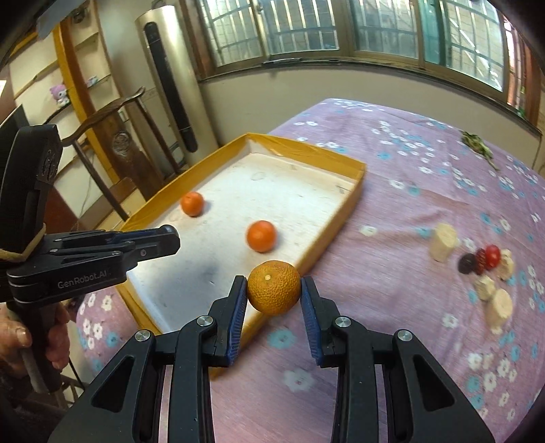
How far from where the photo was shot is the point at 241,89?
4.712ft

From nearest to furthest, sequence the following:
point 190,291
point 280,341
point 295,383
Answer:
1. point 295,383
2. point 280,341
3. point 190,291

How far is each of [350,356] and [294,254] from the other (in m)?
0.17

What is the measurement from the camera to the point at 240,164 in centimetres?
36.2

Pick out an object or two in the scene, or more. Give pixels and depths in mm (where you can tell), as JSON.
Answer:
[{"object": "purple flowered cloth", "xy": [409, 170], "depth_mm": 290}, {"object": "dark fruit", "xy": [467, 263]}, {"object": "red fruit", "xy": [492, 254]}]

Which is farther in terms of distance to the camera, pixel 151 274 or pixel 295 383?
pixel 151 274

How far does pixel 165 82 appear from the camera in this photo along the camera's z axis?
4.061ft

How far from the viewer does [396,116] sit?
454 mm

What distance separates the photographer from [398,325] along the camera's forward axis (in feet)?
0.50

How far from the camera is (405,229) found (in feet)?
0.72

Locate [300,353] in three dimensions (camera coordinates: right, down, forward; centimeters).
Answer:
(2.5, 10.9, 15.6)

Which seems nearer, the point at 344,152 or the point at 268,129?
the point at 344,152

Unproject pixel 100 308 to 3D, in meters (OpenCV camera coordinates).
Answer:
(-0.240, 0.114, 0.206)

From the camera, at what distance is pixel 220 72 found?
1503 mm

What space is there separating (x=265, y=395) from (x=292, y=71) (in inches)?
61.23

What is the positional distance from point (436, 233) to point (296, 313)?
0.563 ft

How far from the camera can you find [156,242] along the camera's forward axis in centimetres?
14.7

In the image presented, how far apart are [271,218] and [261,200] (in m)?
0.04
